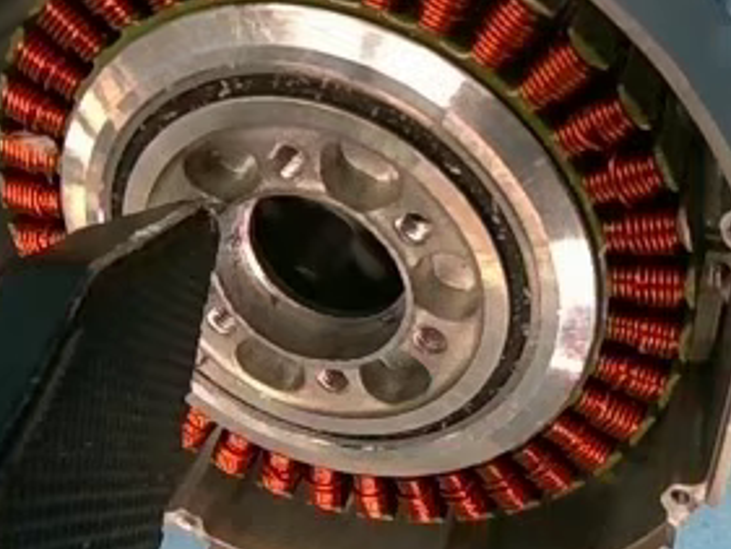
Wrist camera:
> Which is the closer of the two, the housing at pixel (334, 196) or pixel (258, 503)?
The housing at pixel (334, 196)
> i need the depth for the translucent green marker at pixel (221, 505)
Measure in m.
Not found
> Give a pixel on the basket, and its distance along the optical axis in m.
Basket not found
